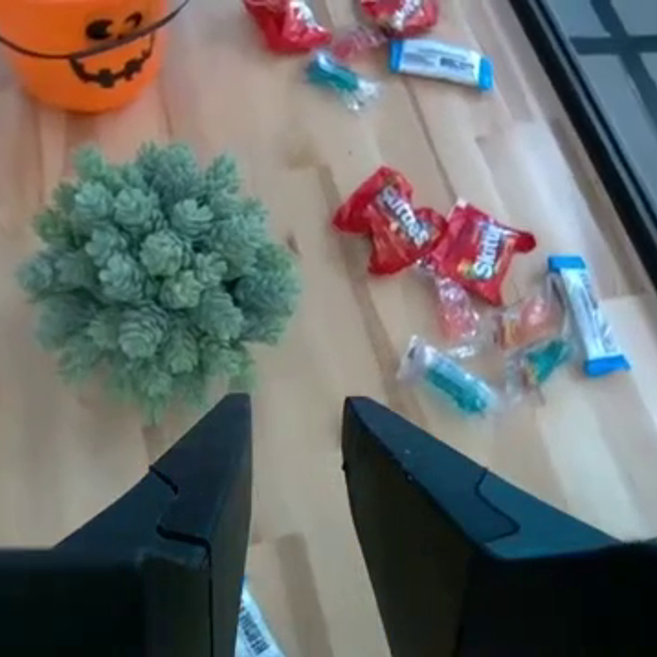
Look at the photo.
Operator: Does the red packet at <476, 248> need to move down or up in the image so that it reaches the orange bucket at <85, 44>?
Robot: up
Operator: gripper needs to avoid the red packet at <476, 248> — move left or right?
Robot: left
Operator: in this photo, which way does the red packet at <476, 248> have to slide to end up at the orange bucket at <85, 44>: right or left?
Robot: left
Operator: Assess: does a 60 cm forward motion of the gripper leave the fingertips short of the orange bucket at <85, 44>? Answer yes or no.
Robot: no
